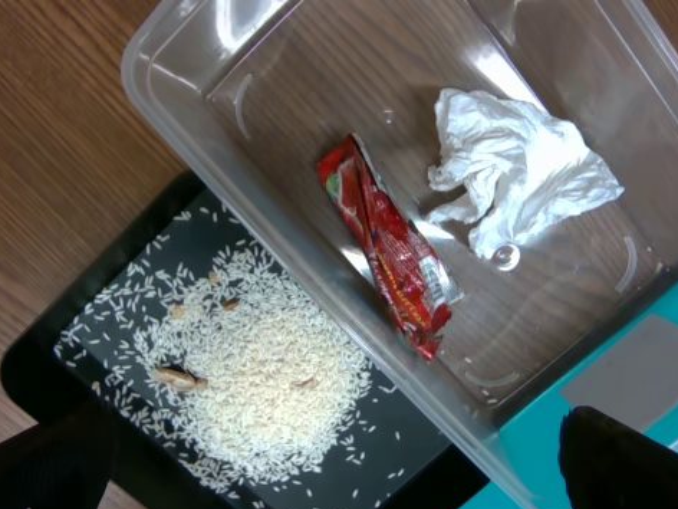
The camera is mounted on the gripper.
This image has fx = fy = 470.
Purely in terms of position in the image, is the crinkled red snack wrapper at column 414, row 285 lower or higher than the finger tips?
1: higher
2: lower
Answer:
1: higher
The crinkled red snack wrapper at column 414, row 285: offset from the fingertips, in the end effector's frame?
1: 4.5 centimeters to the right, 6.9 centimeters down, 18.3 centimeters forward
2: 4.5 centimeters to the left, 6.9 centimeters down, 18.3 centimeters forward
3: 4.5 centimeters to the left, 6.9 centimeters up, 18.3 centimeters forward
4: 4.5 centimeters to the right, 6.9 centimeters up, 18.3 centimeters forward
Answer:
1: 4.5 centimeters to the right, 6.9 centimeters down, 18.3 centimeters forward
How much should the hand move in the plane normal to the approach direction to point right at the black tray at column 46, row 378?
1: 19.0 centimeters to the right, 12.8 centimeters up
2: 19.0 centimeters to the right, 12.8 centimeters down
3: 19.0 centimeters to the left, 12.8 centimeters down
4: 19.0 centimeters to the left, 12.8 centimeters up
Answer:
3: 19.0 centimeters to the left, 12.8 centimeters down
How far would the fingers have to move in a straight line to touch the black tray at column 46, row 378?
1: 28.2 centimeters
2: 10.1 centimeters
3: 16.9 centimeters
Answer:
1: 28.2 centimeters
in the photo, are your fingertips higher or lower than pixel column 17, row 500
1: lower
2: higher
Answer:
2: higher
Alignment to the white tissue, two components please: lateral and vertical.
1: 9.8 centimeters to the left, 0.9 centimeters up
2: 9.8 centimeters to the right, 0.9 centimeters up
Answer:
2: 9.8 centimeters to the right, 0.9 centimeters up
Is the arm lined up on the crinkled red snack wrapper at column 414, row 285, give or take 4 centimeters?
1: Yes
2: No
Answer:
2: No
